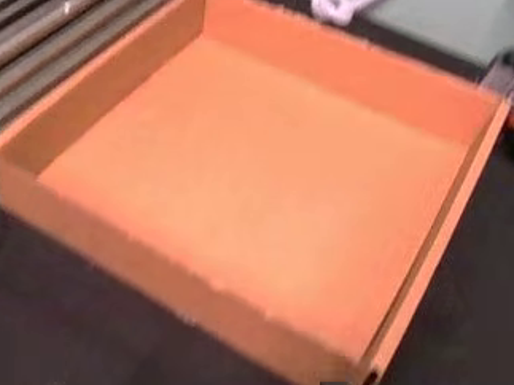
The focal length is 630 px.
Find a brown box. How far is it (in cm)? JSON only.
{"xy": [271, 172], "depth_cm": 34.8}
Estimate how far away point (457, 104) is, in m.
0.356
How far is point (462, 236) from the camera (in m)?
0.326
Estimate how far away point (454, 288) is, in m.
0.303
